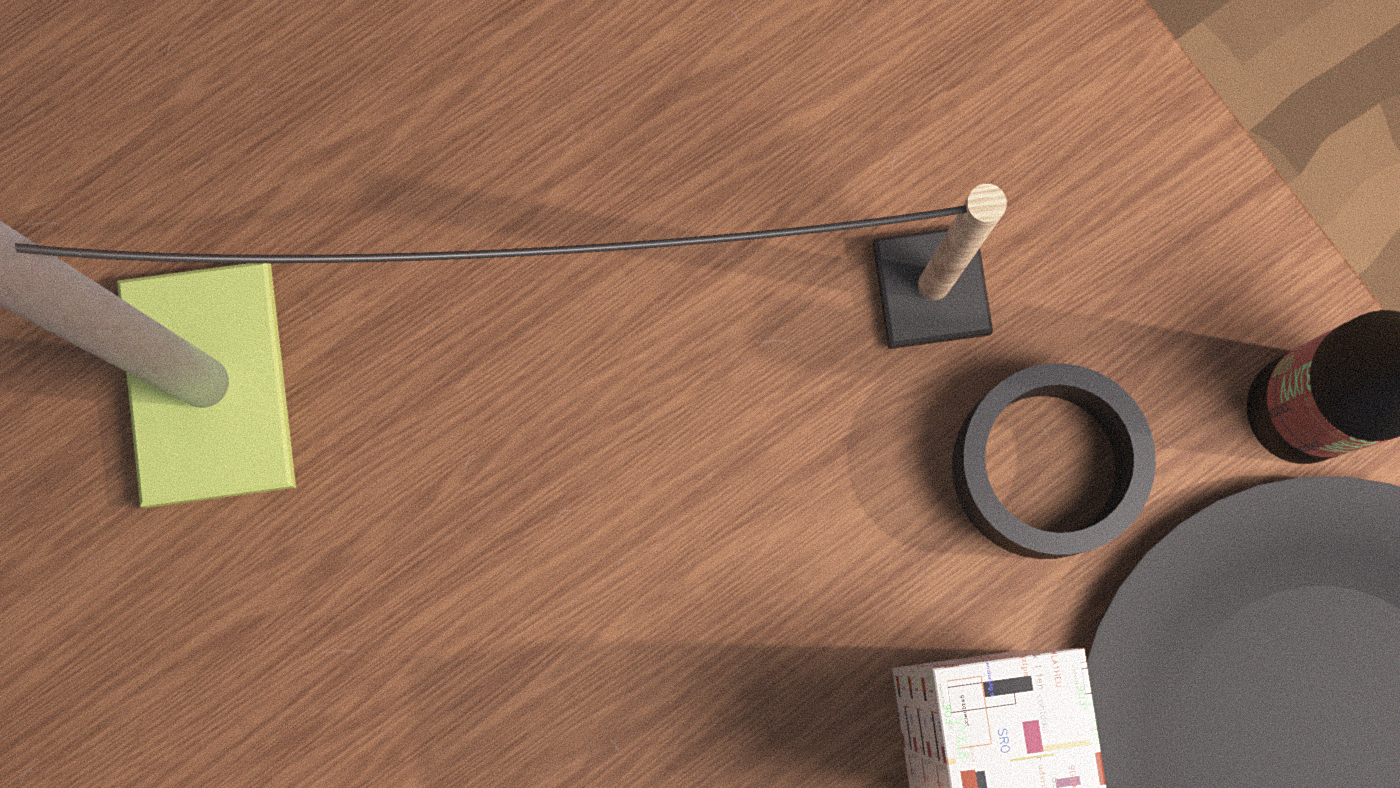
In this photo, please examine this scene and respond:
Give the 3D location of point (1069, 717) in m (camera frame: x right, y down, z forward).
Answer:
(0.161, 0.141, 0.916)

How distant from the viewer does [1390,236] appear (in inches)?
81.92

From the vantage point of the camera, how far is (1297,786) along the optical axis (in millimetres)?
1089

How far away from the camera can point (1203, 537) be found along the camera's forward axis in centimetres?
109.0

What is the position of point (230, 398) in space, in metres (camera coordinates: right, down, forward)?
(-0.247, 0.002, 1.103)

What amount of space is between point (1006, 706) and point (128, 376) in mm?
496

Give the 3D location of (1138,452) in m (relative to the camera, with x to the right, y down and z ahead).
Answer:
(0.223, 0.030, 1.069)

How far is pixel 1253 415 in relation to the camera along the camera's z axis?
110.9cm

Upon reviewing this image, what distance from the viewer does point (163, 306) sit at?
110.9cm

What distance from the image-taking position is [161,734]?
1096 millimetres

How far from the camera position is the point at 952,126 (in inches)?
44.86

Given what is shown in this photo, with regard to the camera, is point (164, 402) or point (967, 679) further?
point (164, 402)

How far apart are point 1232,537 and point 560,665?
357mm

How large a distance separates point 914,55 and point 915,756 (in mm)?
379

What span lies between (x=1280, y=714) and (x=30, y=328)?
0.692 meters

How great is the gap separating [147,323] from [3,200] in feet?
0.790

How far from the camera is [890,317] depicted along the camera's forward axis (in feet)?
3.644

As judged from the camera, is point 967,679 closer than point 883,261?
Yes

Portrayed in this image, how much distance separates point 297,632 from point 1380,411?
1.820ft

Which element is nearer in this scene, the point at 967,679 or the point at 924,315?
the point at 967,679

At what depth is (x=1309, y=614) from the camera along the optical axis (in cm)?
110.1
